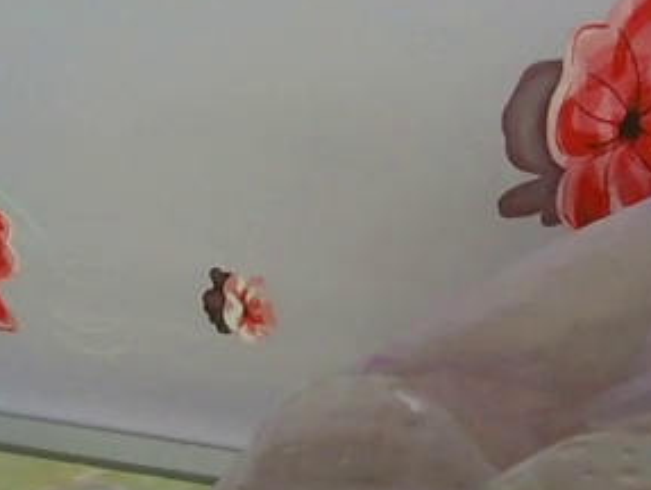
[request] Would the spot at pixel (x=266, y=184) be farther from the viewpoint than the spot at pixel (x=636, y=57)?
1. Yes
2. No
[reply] 1
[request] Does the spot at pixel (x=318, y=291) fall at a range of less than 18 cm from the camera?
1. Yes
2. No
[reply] 2
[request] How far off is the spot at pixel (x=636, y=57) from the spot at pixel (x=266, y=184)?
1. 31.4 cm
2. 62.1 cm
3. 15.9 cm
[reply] 3
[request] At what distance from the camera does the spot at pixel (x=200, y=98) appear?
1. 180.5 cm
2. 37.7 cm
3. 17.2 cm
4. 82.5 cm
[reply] 2
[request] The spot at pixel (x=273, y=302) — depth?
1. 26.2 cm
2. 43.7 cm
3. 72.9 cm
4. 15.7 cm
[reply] 2
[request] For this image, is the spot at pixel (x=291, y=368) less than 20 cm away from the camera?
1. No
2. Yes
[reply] 1
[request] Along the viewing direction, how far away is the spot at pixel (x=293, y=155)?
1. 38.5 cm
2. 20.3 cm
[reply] 1
